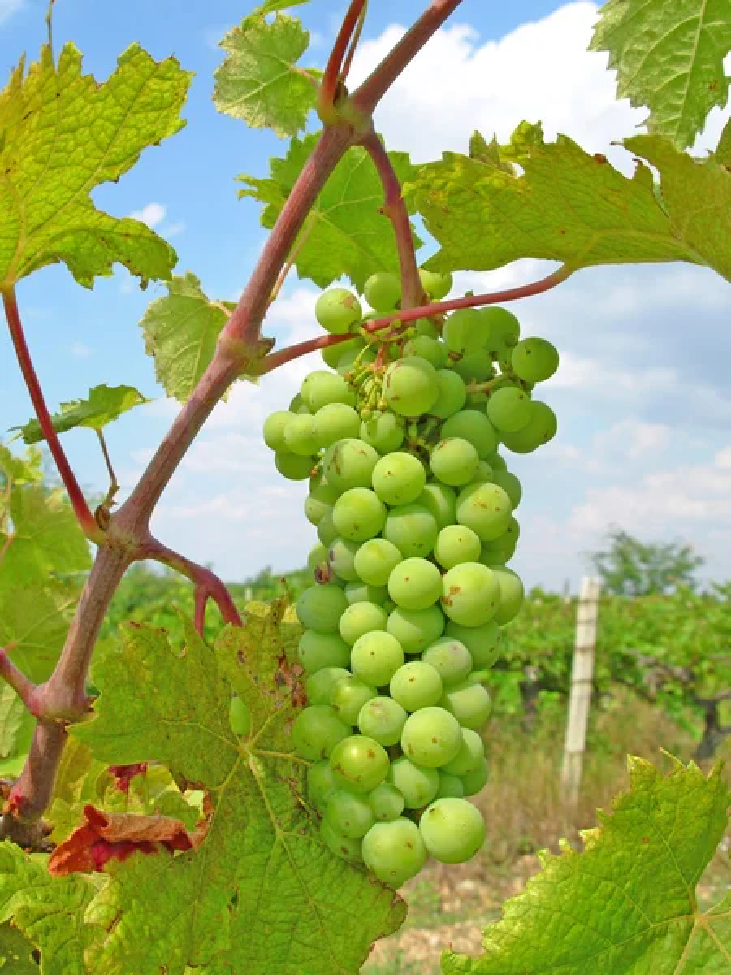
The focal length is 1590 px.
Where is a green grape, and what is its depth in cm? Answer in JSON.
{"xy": [393, 850], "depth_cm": 41.8}
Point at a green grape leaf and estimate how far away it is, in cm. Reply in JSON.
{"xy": [249, 826], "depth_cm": 43.2}
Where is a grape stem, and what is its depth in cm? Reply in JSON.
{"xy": [416, 314], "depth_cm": 45.3}
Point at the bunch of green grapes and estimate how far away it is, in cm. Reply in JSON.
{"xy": [405, 564], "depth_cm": 43.9}
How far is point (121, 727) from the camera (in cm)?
41.5
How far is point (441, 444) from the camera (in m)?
0.449
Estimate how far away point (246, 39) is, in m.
0.509
